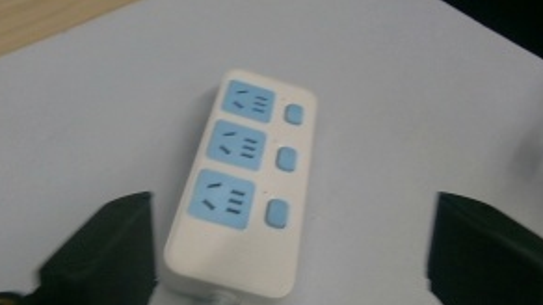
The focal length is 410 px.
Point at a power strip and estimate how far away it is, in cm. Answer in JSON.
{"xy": [233, 244], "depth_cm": 22.0}
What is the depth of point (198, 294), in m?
0.220
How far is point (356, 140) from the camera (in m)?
0.328
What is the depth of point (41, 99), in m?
0.279
